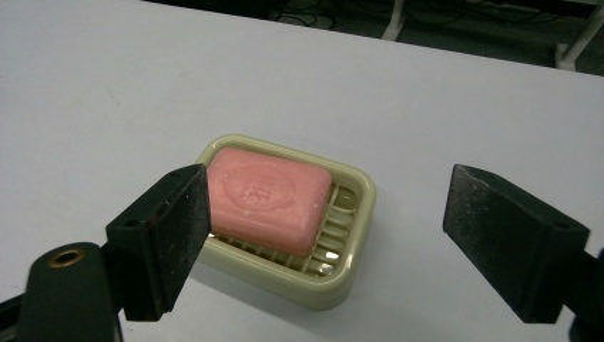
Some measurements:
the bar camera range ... 18 cm.
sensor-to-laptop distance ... Laptop not found.
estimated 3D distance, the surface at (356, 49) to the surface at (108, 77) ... 27 cm.
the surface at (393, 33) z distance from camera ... 146 cm.
